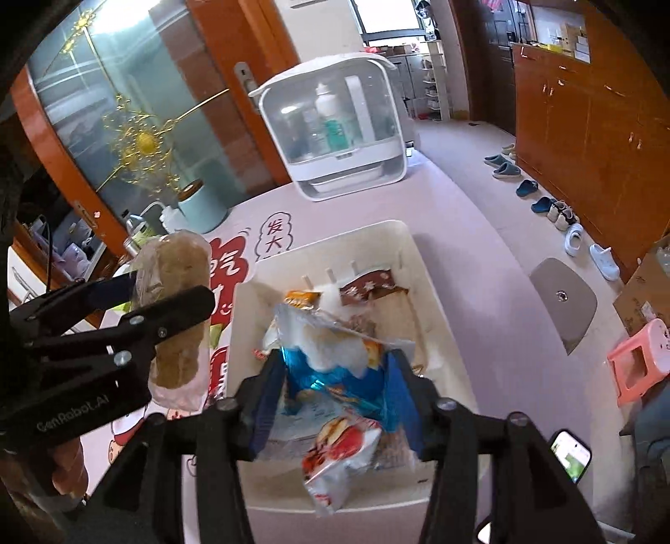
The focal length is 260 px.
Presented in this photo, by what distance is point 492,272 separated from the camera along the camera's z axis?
32.8cm

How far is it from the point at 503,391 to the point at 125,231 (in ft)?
3.686

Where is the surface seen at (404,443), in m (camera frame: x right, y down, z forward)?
(0.064, 0.145, 0.201)

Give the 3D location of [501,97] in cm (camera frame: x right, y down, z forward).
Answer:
(174.6, -200.5, 168.3)

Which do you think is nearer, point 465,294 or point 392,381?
point 392,381

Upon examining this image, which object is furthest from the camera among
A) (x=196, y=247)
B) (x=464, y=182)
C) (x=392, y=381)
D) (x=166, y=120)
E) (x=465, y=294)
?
(x=464, y=182)

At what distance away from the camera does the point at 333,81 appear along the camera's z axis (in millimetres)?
374

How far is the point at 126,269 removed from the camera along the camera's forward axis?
532 mm

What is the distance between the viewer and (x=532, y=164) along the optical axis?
1348mm

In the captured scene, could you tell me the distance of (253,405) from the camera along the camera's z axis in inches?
3.07

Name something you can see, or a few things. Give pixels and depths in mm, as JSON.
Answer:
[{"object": "blue snack packet", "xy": [335, 376], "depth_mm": 113}, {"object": "white bin", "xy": [423, 268], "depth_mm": 268}, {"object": "pink table", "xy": [481, 234], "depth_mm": 373}]

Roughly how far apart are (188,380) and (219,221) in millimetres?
644

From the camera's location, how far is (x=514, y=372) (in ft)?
0.792

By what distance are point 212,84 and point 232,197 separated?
37.2cm

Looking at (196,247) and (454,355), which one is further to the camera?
(454,355)

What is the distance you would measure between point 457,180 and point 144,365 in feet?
6.563

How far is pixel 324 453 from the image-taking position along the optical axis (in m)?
0.187

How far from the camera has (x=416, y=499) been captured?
0.569ft
